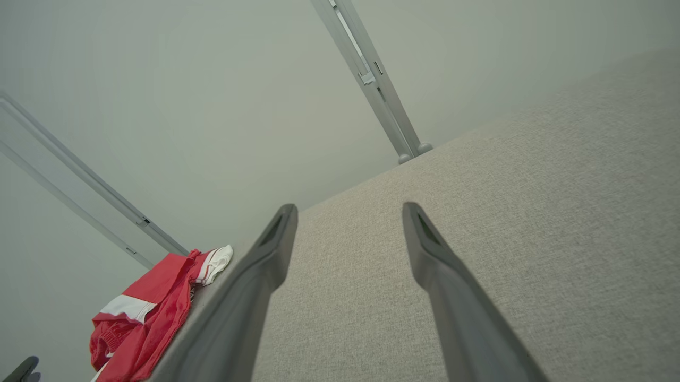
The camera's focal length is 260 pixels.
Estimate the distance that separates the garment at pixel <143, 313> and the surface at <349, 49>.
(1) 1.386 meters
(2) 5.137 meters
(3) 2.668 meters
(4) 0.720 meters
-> 4
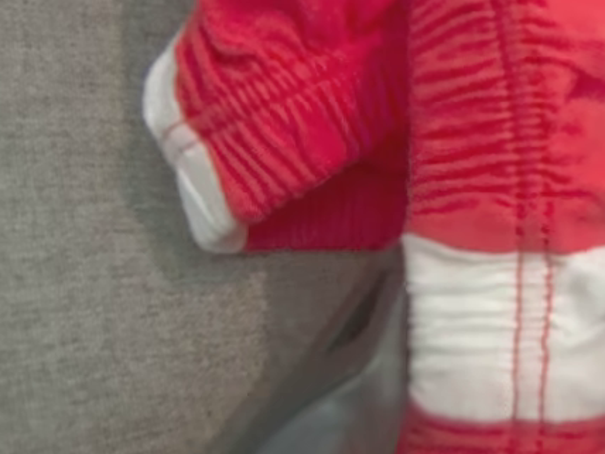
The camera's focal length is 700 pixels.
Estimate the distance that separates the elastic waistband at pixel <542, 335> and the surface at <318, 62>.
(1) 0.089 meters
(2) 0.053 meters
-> 2
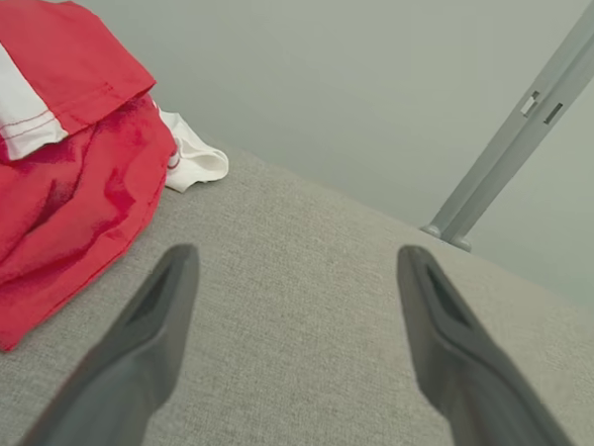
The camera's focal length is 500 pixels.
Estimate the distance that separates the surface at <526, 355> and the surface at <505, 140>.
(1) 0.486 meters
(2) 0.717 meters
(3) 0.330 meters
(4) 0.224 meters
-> 1
